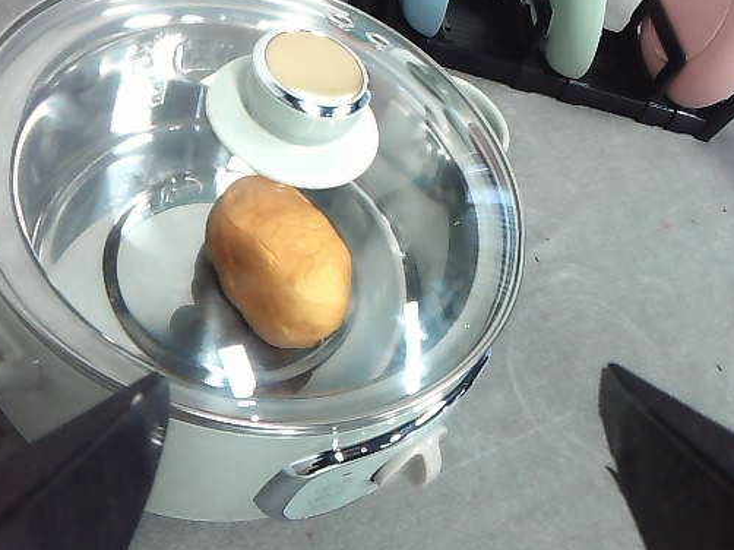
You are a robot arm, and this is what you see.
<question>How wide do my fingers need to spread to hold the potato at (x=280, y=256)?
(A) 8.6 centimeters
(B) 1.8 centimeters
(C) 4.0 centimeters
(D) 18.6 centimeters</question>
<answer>(A)</answer>
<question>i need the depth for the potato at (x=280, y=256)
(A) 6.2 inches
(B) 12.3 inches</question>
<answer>(B)</answer>
